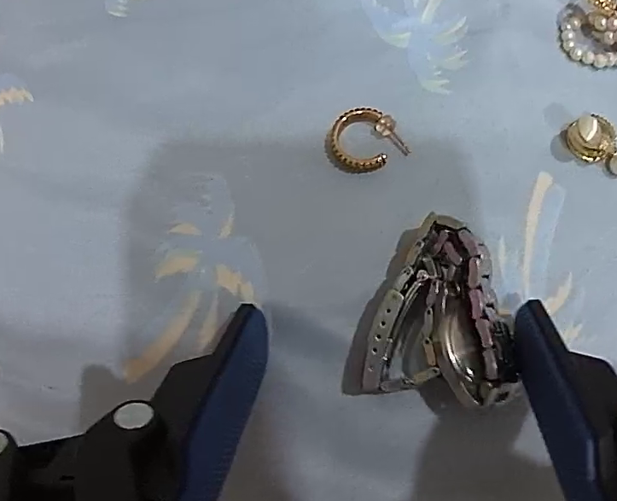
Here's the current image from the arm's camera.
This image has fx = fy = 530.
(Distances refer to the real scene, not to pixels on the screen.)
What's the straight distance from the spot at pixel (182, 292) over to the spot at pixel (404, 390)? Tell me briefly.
Around 0.061m, point to point.
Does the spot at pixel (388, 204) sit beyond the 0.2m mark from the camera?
No
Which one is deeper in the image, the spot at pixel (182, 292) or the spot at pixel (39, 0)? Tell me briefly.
Probably the spot at pixel (39, 0).
